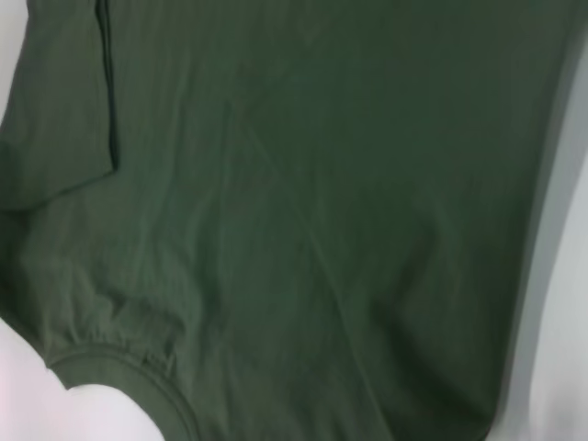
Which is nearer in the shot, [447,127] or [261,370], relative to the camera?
[447,127]

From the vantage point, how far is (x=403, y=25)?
25.4cm

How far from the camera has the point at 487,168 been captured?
0.22m

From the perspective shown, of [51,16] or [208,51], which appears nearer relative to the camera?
[208,51]

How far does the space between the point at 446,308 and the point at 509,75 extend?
96mm

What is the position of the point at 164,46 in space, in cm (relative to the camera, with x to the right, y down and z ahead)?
(-8.8, -11.5, 36.5)

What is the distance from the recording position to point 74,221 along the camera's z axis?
1.345 feet

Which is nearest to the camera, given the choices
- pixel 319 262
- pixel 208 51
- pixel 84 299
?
pixel 319 262

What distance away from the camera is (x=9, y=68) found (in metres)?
0.52

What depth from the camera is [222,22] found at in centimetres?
33.2

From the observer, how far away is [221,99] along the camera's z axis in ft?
1.07

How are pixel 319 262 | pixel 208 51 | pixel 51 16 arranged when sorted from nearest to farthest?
pixel 319 262 < pixel 208 51 < pixel 51 16

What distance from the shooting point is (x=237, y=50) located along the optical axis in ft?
1.06

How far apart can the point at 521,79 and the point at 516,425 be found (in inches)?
5.16

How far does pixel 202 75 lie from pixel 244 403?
0.19 meters

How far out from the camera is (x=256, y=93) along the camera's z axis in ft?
1.01

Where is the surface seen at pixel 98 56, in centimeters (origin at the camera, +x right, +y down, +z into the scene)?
(-14.7, -12.1, 41.1)

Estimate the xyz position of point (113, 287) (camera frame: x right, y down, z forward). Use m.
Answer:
(-0.123, 0.043, 0.370)

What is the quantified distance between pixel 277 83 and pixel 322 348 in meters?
0.14

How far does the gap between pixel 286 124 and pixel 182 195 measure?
8.7cm

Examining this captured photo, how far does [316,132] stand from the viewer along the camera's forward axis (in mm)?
279

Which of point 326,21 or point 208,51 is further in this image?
point 208,51

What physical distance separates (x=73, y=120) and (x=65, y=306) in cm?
13.9
